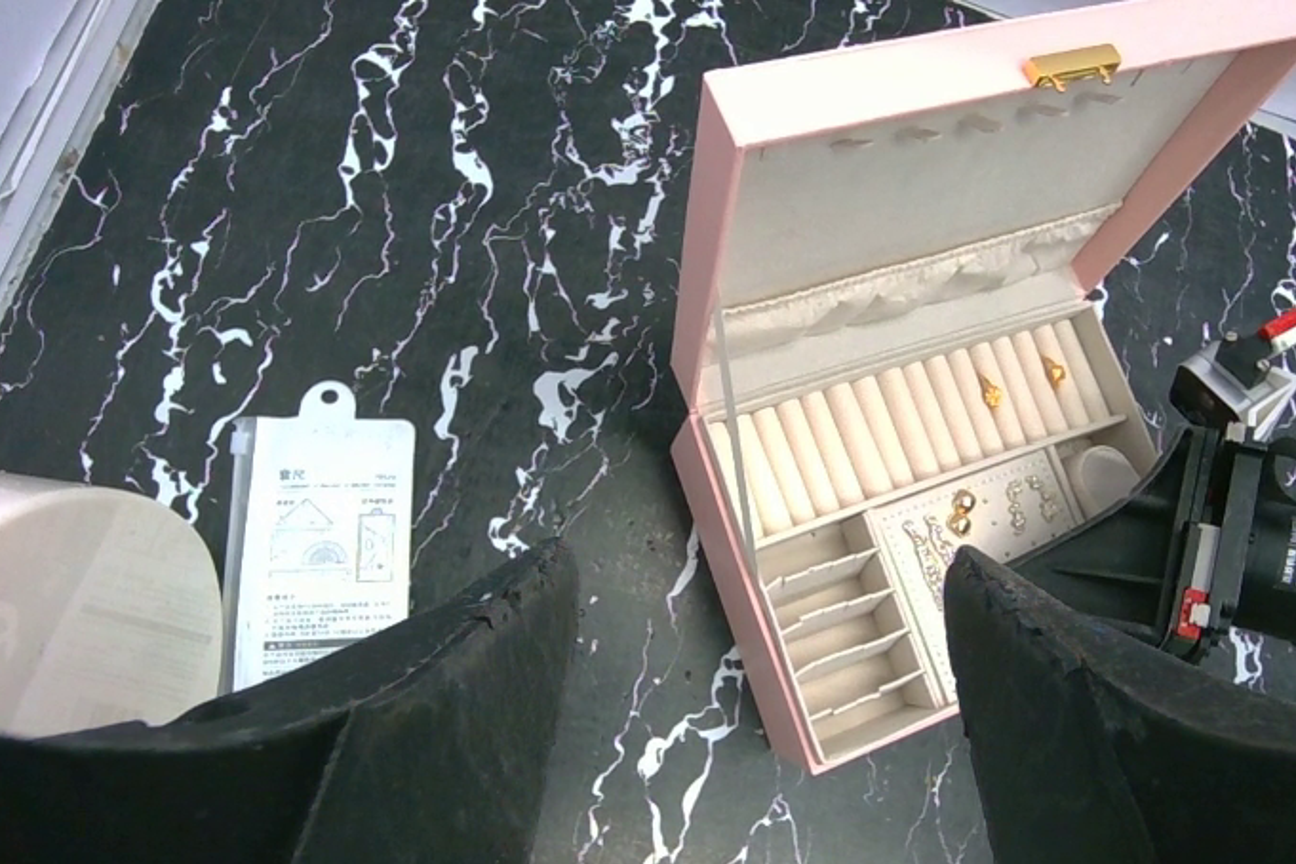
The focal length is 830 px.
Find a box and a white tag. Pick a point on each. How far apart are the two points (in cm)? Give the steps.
Box: pixel (935, 176), depth ≈ 31.1 cm
White tag: pixel (318, 556), depth ≈ 39.3 cm
Difference across the image ≈ 31.9 cm
Depth difference = 39.3 − 31.1 = 8.2 cm
Straight-line distance = √(difference across the image² + depth difference²) = √(31.9² + 8.2²) = 32.9 cm
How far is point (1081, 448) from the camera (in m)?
0.437
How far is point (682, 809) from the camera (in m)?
0.419
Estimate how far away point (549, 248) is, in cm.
45.8
